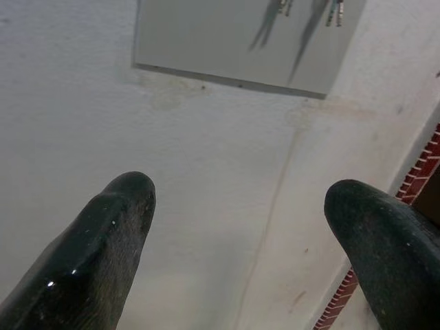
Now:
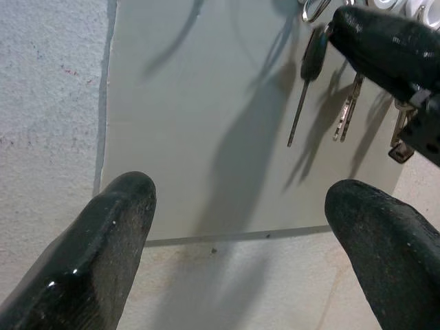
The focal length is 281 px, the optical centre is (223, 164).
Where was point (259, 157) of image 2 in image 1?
[232, 23]
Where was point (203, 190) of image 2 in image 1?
[196, 40]
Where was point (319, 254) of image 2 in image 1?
[279, 112]
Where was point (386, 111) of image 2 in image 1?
[327, 2]
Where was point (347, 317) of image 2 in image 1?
[305, 176]
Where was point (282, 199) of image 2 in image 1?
[249, 58]
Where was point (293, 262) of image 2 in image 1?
[260, 113]
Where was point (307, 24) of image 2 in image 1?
out of view
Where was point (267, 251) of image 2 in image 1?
[240, 98]
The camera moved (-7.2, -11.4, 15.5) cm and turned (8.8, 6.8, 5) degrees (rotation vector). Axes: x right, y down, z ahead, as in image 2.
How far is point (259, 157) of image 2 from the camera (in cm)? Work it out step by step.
Same point in image 1: (232, 23)
Lens distortion: small
Without the rotation = (232, 23) rotated by (-8.8, -6.8, -5) degrees = (189, 74)
Disparity in y = 74 - 157 = -83 px
Pixels from centre = 74 - 164 = -90 px
Depth = (focal length * move down - pixels from centre * move ahead) / disparity = (281 * (-11.4) - (-90) * 15.5) / (-83) = (-3203.4 - (-1395)) / (-83) = -1808.4 / (-83) = 21.8 cm
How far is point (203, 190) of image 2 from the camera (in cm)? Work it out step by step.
Same point in image 1: (196, 40)
Lens distortion: small
Without the rotation = (196, 40) rotated by (-8.8, -6.8, -5) degrees = (156, 91)
Disparity in y = 91 - 190 = -99 px
Pixels from centre = 91 - 164 = -73 px
Depth = (focal length * move down - pixels from centre * move ahead) / disparity = (281 * (-11.4) - (-73) * 15.5) / (-99) = (-3203.4 - (-1131.5)) / (-99) = -2071.9 / (-99) = 20.9 cm
